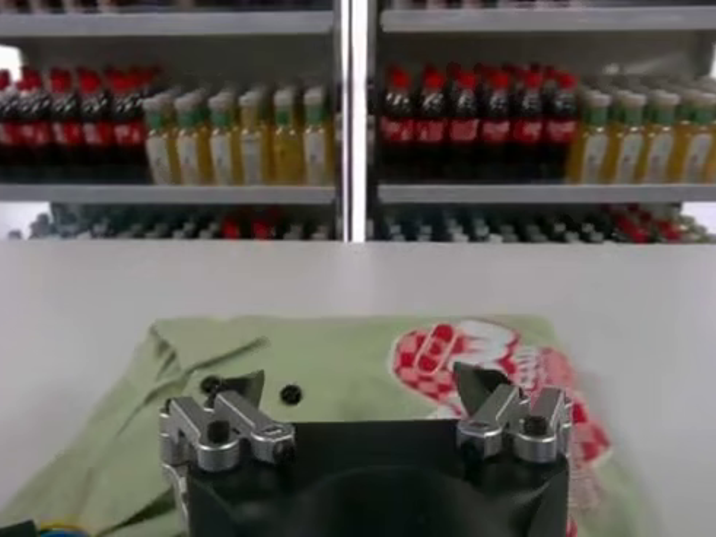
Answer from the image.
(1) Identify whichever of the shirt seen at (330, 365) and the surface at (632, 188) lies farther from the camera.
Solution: the surface at (632, 188)
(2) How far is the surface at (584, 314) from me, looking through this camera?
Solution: 44.1cm
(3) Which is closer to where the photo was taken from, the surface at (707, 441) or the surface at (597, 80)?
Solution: the surface at (707, 441)
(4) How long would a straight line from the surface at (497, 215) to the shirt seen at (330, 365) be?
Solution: 108.2cm
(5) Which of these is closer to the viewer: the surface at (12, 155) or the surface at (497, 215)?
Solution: the surface at (12, 155)
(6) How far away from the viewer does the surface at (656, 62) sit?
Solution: 132.5cm
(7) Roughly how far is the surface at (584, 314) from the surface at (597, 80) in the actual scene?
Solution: 104.4cm
